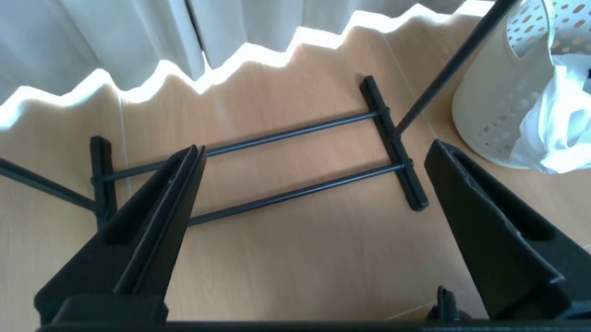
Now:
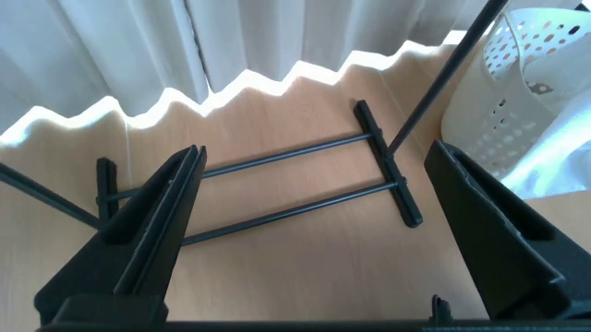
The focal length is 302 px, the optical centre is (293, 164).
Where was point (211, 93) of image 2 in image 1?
[208, 69]
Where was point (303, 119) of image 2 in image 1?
[306, 95]
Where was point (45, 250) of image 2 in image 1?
[42, 231]
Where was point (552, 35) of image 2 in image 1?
[583, 5]
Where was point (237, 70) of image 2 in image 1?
[236, 43]
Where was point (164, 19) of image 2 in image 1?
out of view
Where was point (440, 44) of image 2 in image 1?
[453, 12]
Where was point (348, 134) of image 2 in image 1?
[354, 112]
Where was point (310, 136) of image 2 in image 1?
[314, 114]
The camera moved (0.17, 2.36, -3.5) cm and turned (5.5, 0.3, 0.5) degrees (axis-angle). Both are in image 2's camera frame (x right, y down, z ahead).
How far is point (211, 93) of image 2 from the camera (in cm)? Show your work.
Match in image 1: (208, 69)
Lens distortion: small
Without the rotation = (208, 69) rotated by (-5.5, -0.3, -0.5) degrees = (208, 101)
Disparity in y = 101 − 93 = 8 px, too small to triangulate
Estimated depth ≈ 96.1 cm
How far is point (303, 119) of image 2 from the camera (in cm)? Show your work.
Match in image 1: (306, 95)
Lens distortion: small
Without the rotation = (306, 95) rotated by (-5.5, -0.3, -0.5) degrees = (304, 125)
Disparity in y = 125 − 119 = 6 px, too small to triangulate
Estimated depth ≈ 94.5 cm
